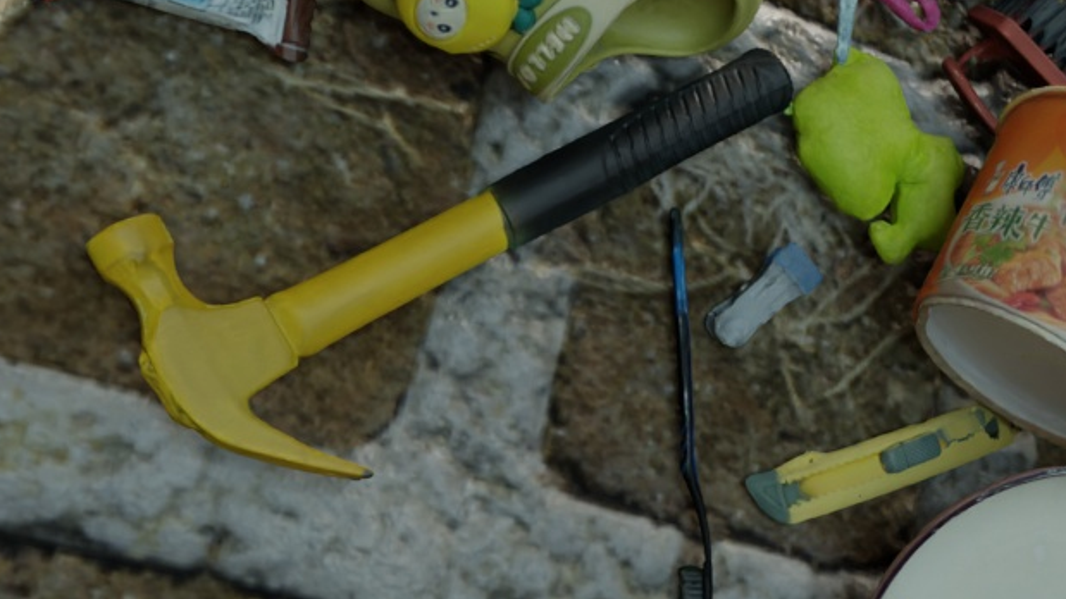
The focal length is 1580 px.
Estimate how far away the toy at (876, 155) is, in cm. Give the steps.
Edges: (808, 84), (941, 242)
Actual size: about 9.7 cm
Size in the image = sqrt((941 - 808)^2 + (242 - 84)^2) = 207 px
Depth = focal length * actual size / size in the image = 1580 * 9.7 / 207 = 74.0 cm
